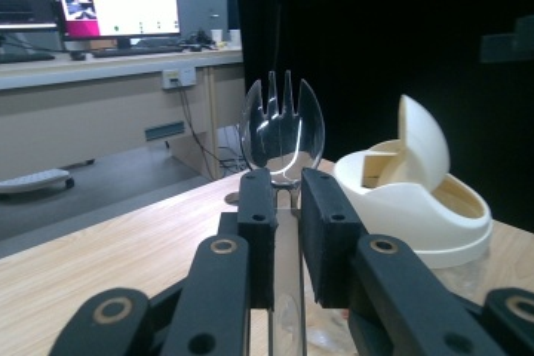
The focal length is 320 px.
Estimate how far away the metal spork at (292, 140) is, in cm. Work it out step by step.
Actual span ≈ 2.8 cm
Edge pixels: (243, 116), (321, 155)
Apparent span = √((321 - 243)² + (155 - 116)²) = 87 px
Depth = focal length × actual span / apparent span = 320 × 2.8 / 87 = 10.3 cm
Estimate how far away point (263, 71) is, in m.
1.498
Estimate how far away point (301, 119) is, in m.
0.107
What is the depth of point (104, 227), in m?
0.497
